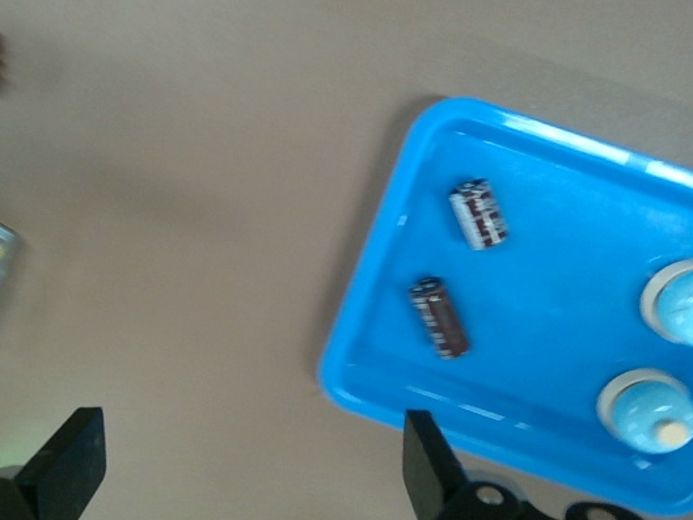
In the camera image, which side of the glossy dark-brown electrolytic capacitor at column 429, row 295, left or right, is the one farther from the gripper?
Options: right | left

right

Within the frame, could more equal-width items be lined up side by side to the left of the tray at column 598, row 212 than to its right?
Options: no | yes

yes

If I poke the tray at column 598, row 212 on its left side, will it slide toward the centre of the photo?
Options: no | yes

no

